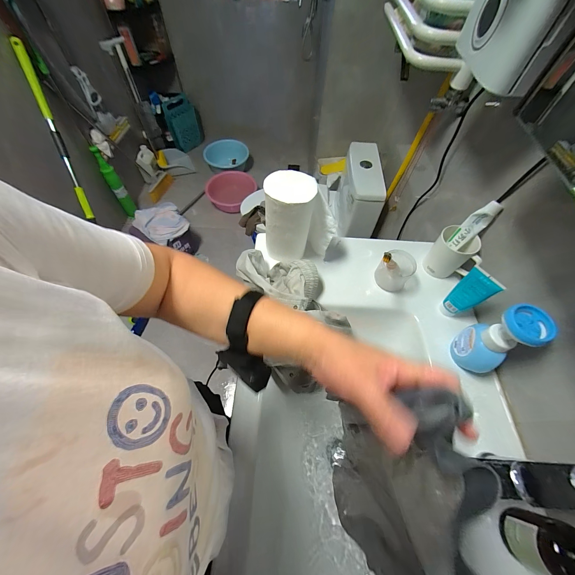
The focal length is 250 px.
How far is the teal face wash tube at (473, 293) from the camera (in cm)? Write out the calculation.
Endpoints: (488, 274), (448, 315)
Real size: about 12.0 cm
Apparent size = sqrt((488 - 448)^2 + (315 - 274)^2) = 57 px
Depth = focal length * real size / apparent size = 250 * 12.0 / 57 = 52.6 cm
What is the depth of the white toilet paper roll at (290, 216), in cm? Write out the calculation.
Endpoints: (289, 169), (289, 262)
Real size: about 20.4 cm
Apparent size = 262 - 169 = 93 px
Depth = focal length * real size / apparent size = 250 * 20.4 / 93 = 54.8 cm
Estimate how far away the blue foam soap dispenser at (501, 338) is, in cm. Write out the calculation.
Endpoints: (454, 362), (549, 315)
Real size: about 18.8 cm
Apparent size = sqrt((549 - 454)^2 + (362 - 315)^2) = 106 px
Depth = focal length * real size / apparent size = 250 * 18.8 / 106 = 44.3 cm
